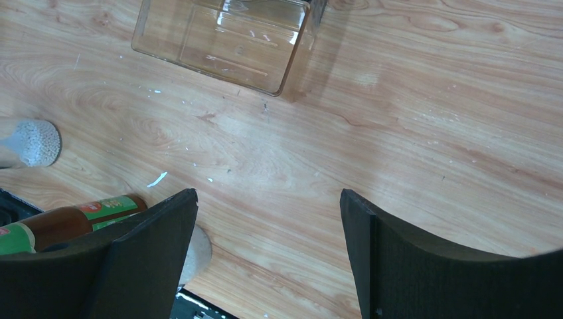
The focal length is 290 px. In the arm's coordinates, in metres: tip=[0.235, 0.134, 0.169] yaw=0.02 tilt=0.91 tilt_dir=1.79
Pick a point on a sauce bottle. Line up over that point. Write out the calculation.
Sauce bottle: pixel (50, 228)
Where the gripper would land: (310, 178)
Error right in the image ~ -0.207 m
Error up in the image ~ -0.039 m
Image right, in the arm's axes = (cos(yaw), sin(yaw)) = (cos(0.02), sin(0.02)) = (1.000, 0.020)
Image up, in the arm's axes = (-sin(yaw), cos(yaw)) = (-0.020, 1.000)
Move = error right * image right + error up * image up = -0.207 * (1.000, 0.020) + (-0.039) * (-0.020, 1.000) = (-0.206, -0.043) m
New position = tip + move = (0.235, 0.134) + (-0.206, -0.043) = (0.029, 0.091) m
Length of the move = sqrt((-0.206)**2 + (-0.043)**2) = 0.210 m
Lined up before moving (within 0.02 m)? 0.210 >= 0.02, so no
